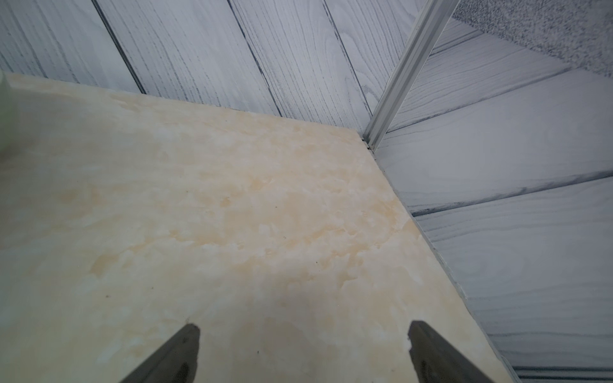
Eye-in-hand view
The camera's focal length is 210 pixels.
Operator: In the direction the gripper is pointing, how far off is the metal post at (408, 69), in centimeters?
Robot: Approx. 37.5 centimeters.
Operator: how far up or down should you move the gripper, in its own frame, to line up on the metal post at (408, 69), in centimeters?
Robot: The gripper should go 11.4 centimeters up.
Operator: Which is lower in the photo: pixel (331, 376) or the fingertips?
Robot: In the photo, pixel (331, 376) appears lower than the fingertips.
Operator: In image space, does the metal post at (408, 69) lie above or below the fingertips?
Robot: In the picture, the metal post at (408, 69) is above the fingertips.
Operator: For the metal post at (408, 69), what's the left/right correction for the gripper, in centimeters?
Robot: 18.3 centimeters to the right, roughly.
